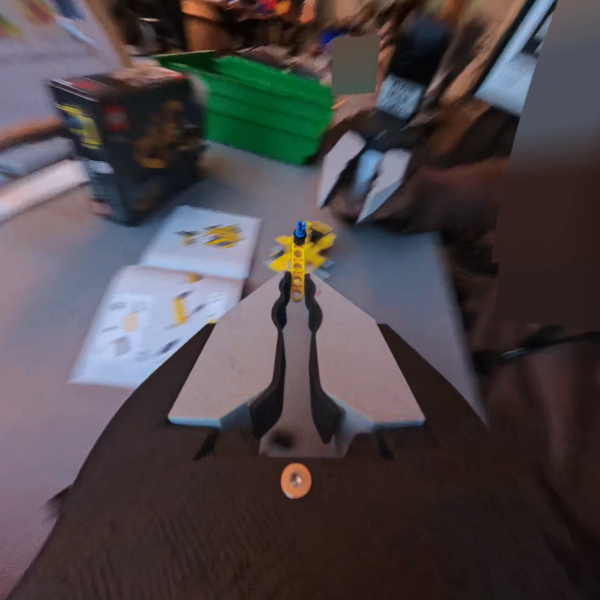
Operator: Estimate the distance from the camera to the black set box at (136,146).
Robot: Approximately 26.0 centimetres.
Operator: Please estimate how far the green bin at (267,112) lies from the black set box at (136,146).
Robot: Approximately 26.6 centimetres.
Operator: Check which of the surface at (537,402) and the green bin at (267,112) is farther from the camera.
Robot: The green bin at (267,112).
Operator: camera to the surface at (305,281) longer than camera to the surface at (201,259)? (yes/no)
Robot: No.
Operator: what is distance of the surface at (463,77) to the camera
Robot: Approximately 155.3 centimetres.
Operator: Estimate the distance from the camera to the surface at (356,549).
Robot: Approximately 4.2 centimetres.
